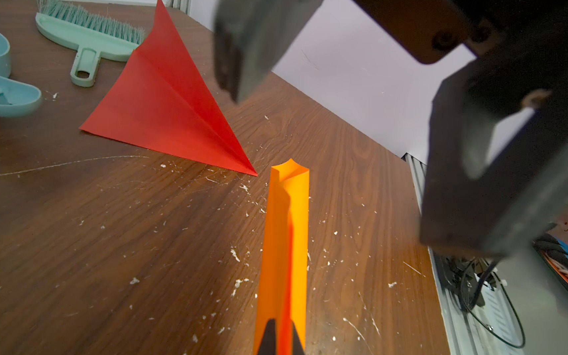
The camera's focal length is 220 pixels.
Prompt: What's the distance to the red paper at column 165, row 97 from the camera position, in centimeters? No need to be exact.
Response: 31 centimeters, roughly.

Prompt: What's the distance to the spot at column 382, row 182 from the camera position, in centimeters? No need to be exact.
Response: 44 centimeters, roughly.

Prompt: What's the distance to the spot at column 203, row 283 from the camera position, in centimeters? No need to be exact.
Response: 17 centimeters, roughly.

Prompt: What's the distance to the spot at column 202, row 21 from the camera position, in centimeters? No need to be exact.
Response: 62 centimeters, roughly.

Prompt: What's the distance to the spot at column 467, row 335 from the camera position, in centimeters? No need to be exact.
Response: 27 centimeters, roughly.

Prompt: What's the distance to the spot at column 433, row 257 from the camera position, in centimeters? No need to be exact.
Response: 35 centimeters, roughly.

